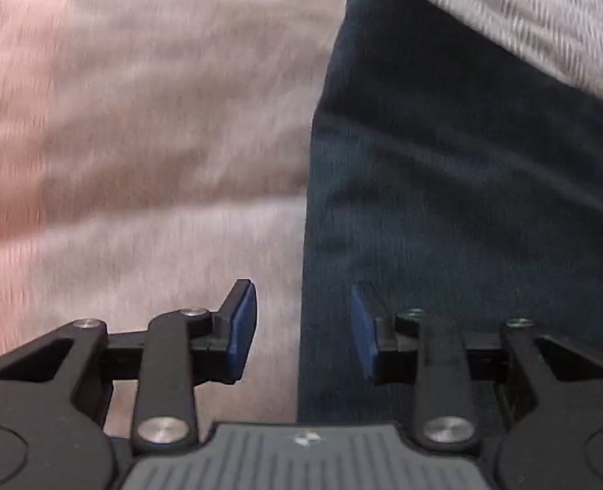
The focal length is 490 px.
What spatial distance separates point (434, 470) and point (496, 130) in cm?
24.0

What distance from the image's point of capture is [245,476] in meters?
0.057

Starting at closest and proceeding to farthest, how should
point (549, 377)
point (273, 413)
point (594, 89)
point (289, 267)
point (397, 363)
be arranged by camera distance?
1. point (549, 377)
2. point (397, 363)
3. point (273, 413)
4. point (289, 267)
5. point (594, 89)

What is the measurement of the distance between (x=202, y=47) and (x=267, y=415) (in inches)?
8.19

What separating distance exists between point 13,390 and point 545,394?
8.5 centimetres

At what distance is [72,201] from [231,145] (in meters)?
0.091

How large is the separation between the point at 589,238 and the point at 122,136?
26.5 centimetres

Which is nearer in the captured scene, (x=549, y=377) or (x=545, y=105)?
(x=549, y=377)

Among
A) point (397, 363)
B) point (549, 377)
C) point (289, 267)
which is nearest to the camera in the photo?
point (549, 377)

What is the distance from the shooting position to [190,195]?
249 mm

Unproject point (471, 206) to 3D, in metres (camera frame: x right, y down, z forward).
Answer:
(0.087, -0.018, 0.240)

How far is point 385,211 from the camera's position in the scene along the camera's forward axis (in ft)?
0.770

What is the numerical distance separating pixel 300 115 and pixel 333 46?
5.8 centimetres

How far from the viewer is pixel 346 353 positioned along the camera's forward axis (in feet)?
0.658

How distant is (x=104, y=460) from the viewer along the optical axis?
5.7cm

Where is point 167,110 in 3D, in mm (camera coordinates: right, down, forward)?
(-75, -73, 257)

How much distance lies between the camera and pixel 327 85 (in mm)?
260

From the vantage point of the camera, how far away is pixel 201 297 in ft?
0.751

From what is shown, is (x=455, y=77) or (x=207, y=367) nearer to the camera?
(x=207, y=367)

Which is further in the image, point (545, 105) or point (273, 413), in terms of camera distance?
point (545, 105)

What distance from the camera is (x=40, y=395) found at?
0.223 ft

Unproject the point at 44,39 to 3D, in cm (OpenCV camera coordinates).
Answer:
(-16.7, -12.6, 26.2)

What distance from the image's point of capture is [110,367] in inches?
3.70
